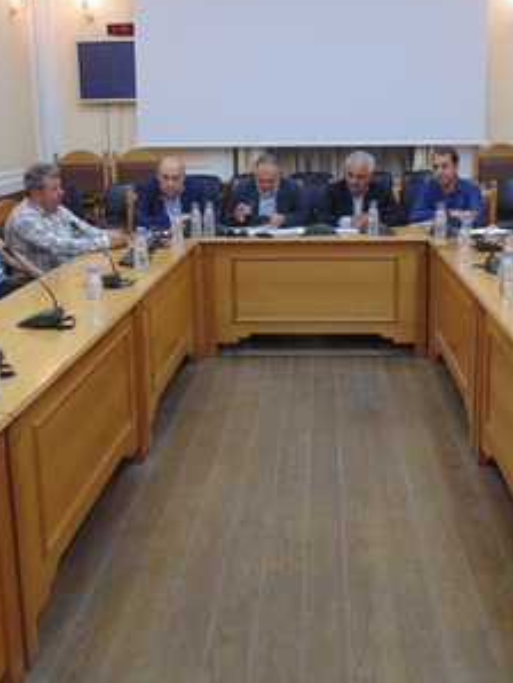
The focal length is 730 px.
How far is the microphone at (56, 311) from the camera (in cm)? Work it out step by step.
Opposite edges: (6, 246), (25, 328)
True size parallel to the image plane ≈ 32.1 cm
Size in the image = √((25 − 6)² + (328 − 246)²) = 84 px
Distance from the camera = focal length × true size ÷ size in the image = 730 × 32.1 ÷ 84 = 279.0 cm
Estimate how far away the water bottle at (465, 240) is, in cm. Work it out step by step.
Opposite edges: (464, 220), (464, 267)
True size parallel to the image plane ≈ 24.6 cm
Size in the image = 267 − 220 = 47 px
Distance from the camera = focal length × true size ÷ size in the image = 730 × 24.6 ÷ 47 = 382.1 cm
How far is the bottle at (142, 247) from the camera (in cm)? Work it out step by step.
Opposite edges: (139, 227), (143, 272)
True size parallel to the image plane ≈ 22.8 cm
Size in the image = √((143 − 139)² + (272 − 227)²) = 45 px
Distance from the camera = focal length × true size ÷ size in the image = 730 × 22.8 ÷ 45 = 369.9 cm
